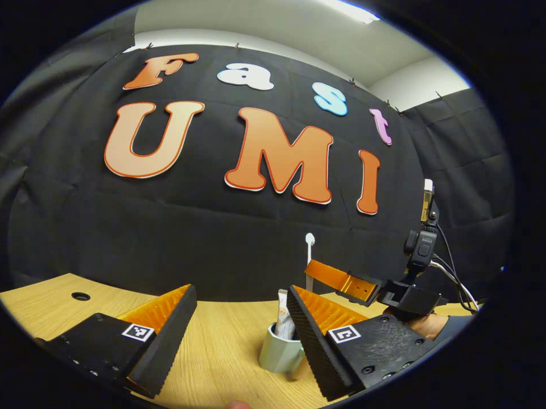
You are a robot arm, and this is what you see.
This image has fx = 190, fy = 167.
> What depth would a depth sensor at the camera report for the spot at (207, 200) (cm)? Just the number.
46.0
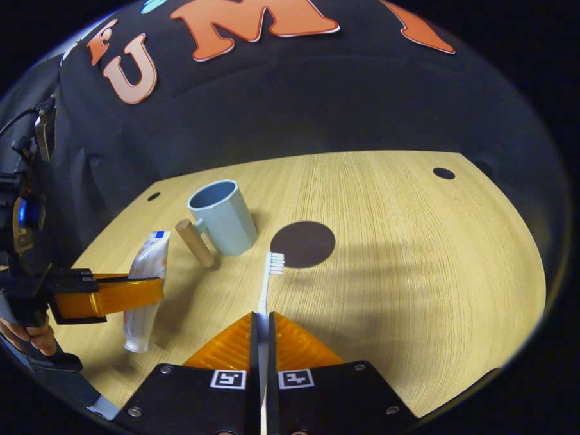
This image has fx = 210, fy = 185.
> What depth would a depth sensor at the camera report for the spot at (139, 186) (cm)? Just the number.
69.0
